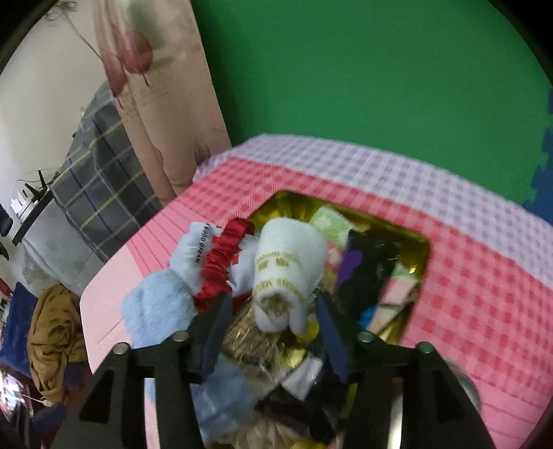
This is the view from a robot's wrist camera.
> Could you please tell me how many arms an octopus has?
Eight arms.
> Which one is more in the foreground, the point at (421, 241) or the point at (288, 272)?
The nearer one is the point at (288, 272).
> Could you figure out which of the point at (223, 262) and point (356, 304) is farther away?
The more distant is the point at (223, 262).
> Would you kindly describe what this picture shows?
A black two-fingered gripper is held over a container of crumpled, mixed-colour cloth-like items on a red-and-white checked surface, with a green wall behind.
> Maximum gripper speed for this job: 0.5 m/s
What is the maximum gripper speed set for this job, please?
0.5 m/s
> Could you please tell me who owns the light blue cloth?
I can't tell from the photo.
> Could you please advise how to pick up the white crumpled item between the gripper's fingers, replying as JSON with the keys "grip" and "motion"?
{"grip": "pinch it gently but securely between both fingers", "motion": "lift slowly straight up so nothing else is dragged along"}
